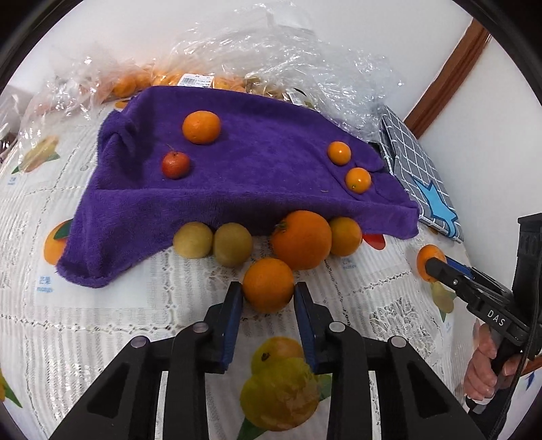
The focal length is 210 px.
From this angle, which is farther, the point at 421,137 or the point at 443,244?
the point at 421,137

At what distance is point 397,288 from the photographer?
0.593 feet

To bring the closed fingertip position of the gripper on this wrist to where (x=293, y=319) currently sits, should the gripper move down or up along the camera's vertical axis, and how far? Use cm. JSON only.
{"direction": "down", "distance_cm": 2.2}

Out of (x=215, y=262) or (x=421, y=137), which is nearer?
(x=215, y=262)

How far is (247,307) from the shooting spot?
0.419 ft

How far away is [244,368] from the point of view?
0.104 m

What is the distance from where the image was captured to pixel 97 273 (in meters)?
0.093

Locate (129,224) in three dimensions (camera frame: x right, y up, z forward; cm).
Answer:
(-8.1, 0.6, 10.3)

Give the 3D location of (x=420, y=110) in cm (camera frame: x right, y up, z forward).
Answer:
(49.3, 40.1, 44.2)

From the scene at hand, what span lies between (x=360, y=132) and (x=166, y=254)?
0.334m

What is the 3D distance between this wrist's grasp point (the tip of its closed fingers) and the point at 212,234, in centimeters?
5.0

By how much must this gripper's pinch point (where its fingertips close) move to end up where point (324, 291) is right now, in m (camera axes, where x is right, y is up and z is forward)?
(0.045, -0.009, 0.023)

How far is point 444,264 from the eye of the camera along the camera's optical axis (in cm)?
14.7

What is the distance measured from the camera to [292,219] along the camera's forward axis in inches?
5.37

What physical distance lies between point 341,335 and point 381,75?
373mm

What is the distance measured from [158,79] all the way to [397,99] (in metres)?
0.632

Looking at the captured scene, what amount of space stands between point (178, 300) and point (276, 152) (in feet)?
0.624

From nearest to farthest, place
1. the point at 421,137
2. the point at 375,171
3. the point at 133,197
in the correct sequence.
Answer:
the point at 133,197
the point at 375,171
the point at 421,137

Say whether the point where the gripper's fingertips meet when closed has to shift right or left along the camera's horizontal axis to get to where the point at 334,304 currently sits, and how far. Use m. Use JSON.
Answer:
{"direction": "right", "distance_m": 0.052}

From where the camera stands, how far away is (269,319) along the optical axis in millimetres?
128

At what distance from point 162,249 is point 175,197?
4.0 centimetres

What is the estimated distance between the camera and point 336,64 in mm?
256

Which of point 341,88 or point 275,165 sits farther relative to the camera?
point 341,88

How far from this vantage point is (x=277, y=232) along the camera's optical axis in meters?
0.141

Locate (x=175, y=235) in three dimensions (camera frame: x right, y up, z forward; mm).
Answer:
(-58, 0, 122)

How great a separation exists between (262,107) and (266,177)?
143 millimetres

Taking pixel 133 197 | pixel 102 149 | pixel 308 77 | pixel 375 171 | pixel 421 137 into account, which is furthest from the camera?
pixel 421 137
